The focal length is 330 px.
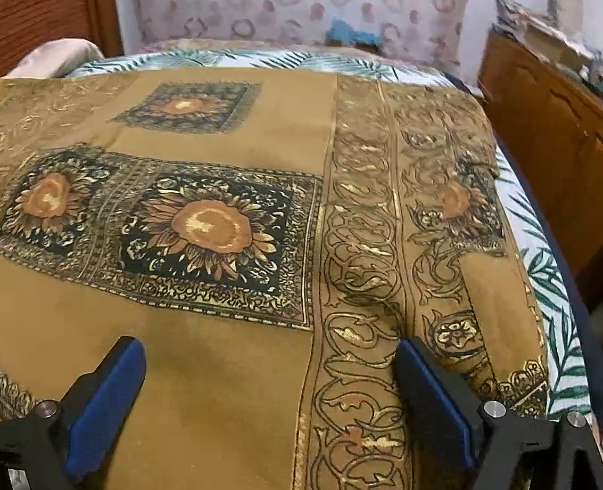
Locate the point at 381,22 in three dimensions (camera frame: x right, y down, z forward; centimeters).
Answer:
(51.6, -134.5, 168.2)

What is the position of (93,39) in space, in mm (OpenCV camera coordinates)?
(-819, -842, 977)

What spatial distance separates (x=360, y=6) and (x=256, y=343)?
214.9 cm

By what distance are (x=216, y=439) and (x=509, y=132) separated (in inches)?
73.30

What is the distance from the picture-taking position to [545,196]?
3.762 feet

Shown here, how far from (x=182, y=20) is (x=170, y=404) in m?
2.381

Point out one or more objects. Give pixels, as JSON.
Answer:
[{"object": "wooden dresser", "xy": [581, 164]}]

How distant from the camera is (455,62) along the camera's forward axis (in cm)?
177.5

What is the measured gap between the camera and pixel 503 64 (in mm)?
1453

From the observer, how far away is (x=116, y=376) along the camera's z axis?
8.0 centimetres

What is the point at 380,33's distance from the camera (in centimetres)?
173.6

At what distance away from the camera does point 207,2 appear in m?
1.675

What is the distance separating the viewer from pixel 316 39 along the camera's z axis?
5.959 ft

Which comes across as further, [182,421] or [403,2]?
[403,2]

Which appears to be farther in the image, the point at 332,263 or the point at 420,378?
the point at 332,263

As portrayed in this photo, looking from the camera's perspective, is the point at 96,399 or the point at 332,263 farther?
the point at 332,263

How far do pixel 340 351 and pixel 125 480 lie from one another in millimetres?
80

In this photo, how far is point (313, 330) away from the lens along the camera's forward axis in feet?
0.367
